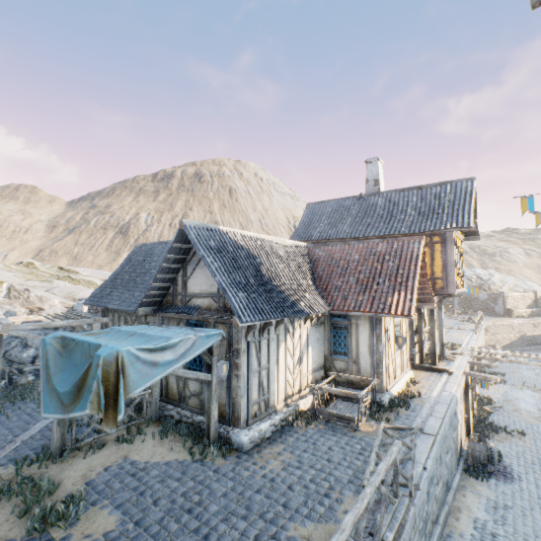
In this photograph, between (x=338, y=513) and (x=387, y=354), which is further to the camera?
(x=387, y=354)

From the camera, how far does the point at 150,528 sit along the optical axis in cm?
610

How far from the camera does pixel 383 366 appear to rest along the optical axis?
39.1 ft

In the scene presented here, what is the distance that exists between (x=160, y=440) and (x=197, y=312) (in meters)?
3.75

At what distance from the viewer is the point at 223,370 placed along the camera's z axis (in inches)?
346

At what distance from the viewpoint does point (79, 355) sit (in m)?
7.55

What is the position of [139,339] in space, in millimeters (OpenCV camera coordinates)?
(-3353, 1746, 8270)

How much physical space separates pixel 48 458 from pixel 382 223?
659 inches

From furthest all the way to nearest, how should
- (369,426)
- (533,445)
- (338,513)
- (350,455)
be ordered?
(533,445) > (369,426) > (350,455) > (338,513)

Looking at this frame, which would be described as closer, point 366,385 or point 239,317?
point 239,317

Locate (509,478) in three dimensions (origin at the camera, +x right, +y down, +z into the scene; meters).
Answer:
(9.57, 8.27, 12.95)

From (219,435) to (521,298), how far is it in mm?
47304

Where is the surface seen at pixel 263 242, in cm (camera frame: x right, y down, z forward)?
(-30, -118, 1302)

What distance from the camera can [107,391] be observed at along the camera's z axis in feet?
21.7

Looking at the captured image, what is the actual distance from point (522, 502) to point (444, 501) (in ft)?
12.0

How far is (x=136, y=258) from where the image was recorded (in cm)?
1583

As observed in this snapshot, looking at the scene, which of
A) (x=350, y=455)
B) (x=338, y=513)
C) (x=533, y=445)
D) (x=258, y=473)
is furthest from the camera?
(x=533, y=445)

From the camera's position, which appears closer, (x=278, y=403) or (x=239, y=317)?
(x=239, y=317)

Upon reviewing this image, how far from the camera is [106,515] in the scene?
643cm

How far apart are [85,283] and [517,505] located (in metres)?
31.6

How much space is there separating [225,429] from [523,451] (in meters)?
14.7

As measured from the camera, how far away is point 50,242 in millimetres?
76509

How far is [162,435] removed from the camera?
9255 millimetres
